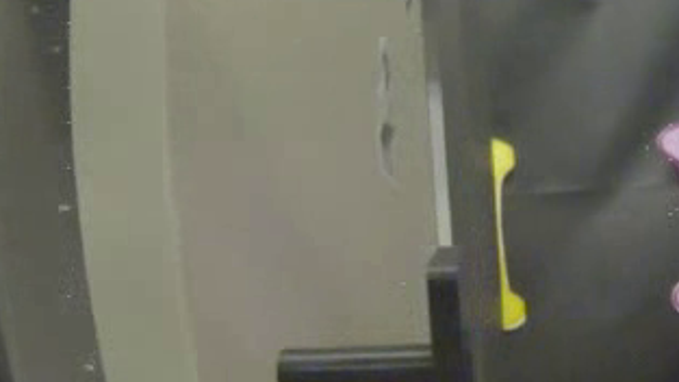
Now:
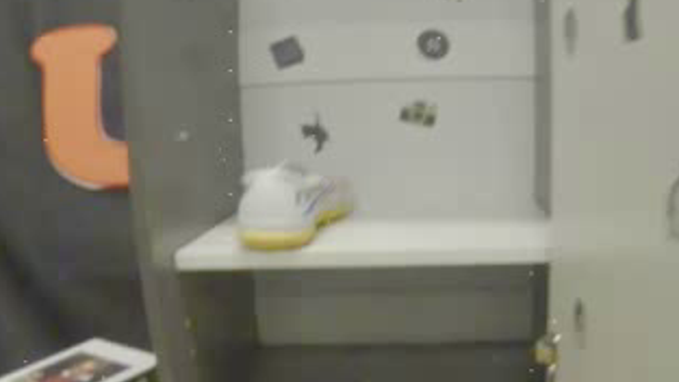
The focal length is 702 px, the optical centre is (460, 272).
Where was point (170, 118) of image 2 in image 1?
[65, 348]
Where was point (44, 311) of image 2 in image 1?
out of view
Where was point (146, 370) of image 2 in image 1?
out of view
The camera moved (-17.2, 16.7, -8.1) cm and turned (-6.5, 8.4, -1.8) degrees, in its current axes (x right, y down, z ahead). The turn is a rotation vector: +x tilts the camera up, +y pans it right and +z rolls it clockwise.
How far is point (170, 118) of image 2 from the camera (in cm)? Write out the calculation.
In image 1: (65, 348)
Lens distortion: too large to triangulate
Depth by eye ≈ 58.3 cm
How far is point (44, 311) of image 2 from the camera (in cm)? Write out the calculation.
In image 1: out of view, so can't triangulate
Depth by eye ≈ 106.8 cm
